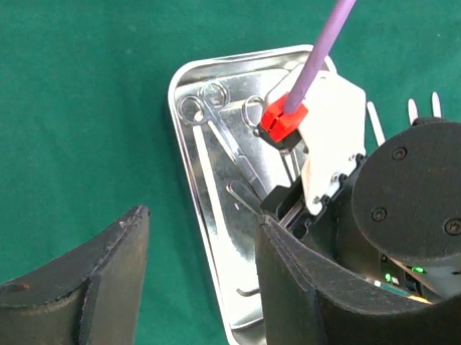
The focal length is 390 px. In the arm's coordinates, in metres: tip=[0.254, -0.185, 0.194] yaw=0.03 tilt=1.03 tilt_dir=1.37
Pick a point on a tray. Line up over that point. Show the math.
Tray: pixel (226, 81)
Spot straight below the gripper: (120, 216)
Offset right in the picture ≈ 0.087 m
Offset up in the picture ≈ 0.123 m
Picture right, in the arm's axes = (cos(yaw), sin(yaw)) = (cos(0.03), sin(0.03)) = (1.000, 0.030)
Picture up, in the arm's axes = (-sin(yaw), cos(yaw)) = (-0.030, 1.000)
Move = offset right × picture right + offset up × picture up = 0.087 × (1.000, 0.030) + 0.123 × (-0.030, 1.000) = (0.083, 0.126) m
Target = tip + move = (0.254, -0.185) + (0.083, 0.126) = (0.337, -0.059) m
Length of the move = √(0.083² + 0.126²) = 0.151 m
Lined up before the move (within 0.02 m)? 0.151 ≥ 0.02, so no
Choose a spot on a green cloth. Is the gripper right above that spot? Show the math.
Green cloth: pixel (56, 53)
Spot straight below the gripper: (120, 216)
Offset right in the picture ≈ -0.057 m
Offset up in the picture ≈ 0.125 m
Picture right, in the arm's axes = (cos(yaw), sin(yaw)) = (cos(0.03), sin(0.03)) = (1.000, 0.030)
Picture up, in the arm's axes = (-sin(yaw), cos(yaw)) = (-0.030, 1.000)
Move = offset right × picture right + offset up × picture up = -0.057 × (1.000, 0.030) + 0.125 × (-0.030, 1.000) = (-0.061, 0.123) m
Target = tip + move = (0.254, -0.185) + (-0.061, 0.123) = (0.193, -0.062) m
Length of the move = √((-0.061)² + 0.123²) = 0.137 m
Lined up (within 0.02 m)? 0.137 ≥ 0.02, so no
